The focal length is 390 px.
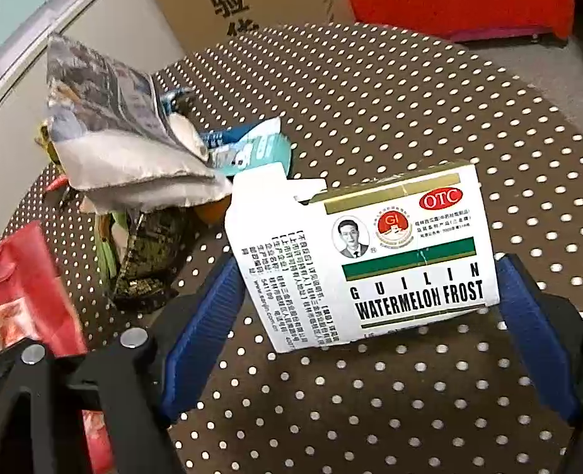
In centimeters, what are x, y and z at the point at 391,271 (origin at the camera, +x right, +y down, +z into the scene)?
(2.8, 1.0, 10.8)

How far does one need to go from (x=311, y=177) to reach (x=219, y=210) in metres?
0.06

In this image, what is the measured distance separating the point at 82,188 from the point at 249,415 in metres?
0.14

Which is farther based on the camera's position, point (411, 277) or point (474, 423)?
point (474, 423)

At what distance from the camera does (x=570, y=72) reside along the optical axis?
96.6cm

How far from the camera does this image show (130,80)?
0.24 metres

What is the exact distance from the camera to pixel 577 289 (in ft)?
0.43

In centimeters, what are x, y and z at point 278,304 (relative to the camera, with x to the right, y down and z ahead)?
(-0.4, 2.1, 11.9)

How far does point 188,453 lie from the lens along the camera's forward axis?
0.553ft

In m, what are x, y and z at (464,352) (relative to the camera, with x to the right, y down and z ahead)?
(0.068, 0.050, 0.144)

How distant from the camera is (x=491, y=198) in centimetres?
17.1

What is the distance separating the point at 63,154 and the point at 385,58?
0.22m

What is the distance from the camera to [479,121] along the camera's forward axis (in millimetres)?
196

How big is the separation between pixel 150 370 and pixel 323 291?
0.06 m

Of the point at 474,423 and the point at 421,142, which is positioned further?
the point at 421,142

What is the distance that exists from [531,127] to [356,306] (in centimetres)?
15.1

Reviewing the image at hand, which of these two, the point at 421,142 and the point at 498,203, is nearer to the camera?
the point at 498,203

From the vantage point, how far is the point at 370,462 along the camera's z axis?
13.7 cm

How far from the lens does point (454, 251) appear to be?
103 mm

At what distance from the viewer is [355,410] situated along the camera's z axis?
0.497 feet

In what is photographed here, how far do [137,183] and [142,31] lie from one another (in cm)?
94.3

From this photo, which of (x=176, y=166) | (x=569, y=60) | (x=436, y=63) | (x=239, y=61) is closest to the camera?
(x=176, y=166)

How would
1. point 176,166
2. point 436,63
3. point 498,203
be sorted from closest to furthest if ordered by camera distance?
1. point 498,203
2. point 176,166
3. point 436,63
